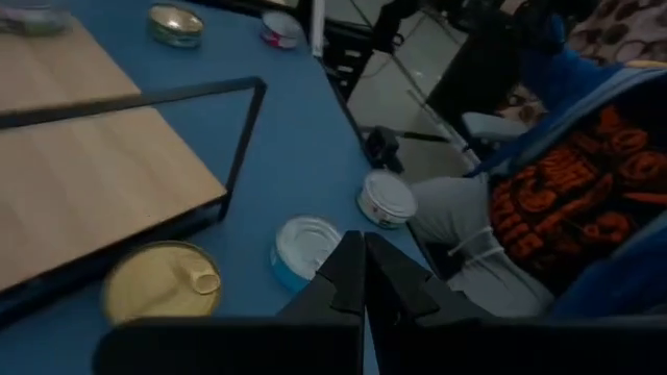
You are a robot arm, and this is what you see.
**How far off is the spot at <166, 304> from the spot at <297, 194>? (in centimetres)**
22.5

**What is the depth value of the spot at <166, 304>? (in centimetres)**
26.7

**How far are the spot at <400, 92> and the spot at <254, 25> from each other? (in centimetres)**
232.2

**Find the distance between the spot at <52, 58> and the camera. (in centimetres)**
37.1

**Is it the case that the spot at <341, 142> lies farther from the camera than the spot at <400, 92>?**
No.

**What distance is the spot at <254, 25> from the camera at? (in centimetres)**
73.1

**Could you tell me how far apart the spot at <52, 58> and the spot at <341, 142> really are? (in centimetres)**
38.9

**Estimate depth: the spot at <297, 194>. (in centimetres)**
45.7

